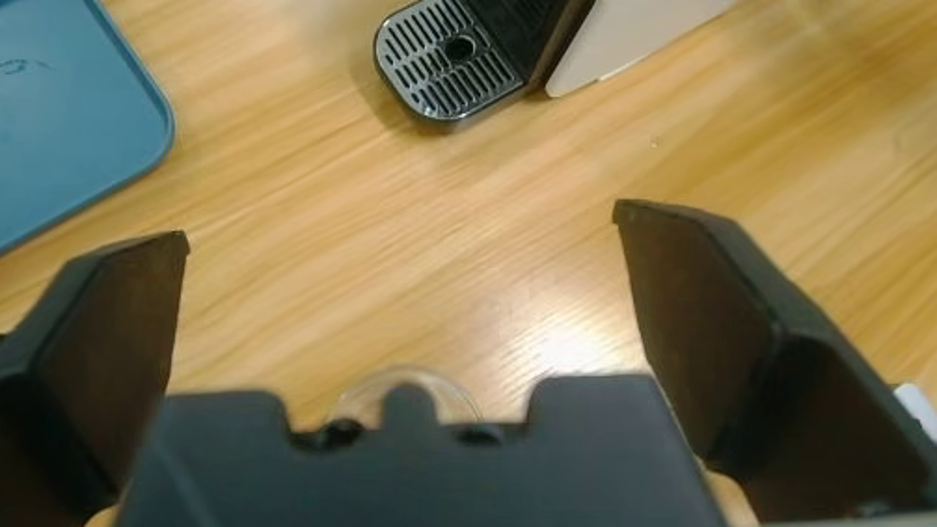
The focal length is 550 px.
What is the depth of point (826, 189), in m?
0.38
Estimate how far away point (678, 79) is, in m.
0.39
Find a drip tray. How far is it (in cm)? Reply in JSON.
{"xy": [440, 60], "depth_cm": 35.0}
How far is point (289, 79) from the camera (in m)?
0.36
